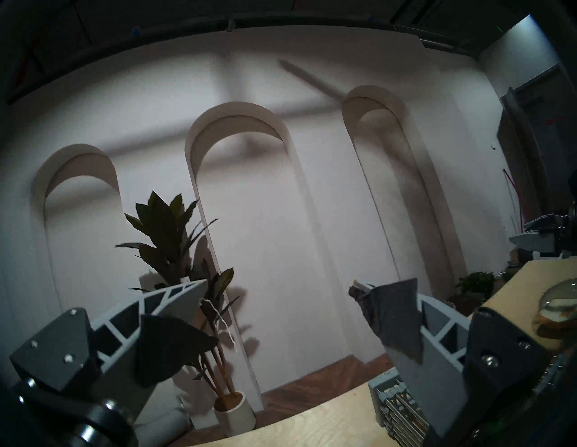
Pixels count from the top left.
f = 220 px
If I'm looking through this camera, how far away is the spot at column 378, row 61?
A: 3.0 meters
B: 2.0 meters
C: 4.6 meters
B

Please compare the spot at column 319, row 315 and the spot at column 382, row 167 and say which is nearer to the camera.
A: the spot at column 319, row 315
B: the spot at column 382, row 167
A

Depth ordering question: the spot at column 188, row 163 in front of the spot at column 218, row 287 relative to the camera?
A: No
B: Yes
A

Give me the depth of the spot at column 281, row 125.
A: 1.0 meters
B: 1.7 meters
B

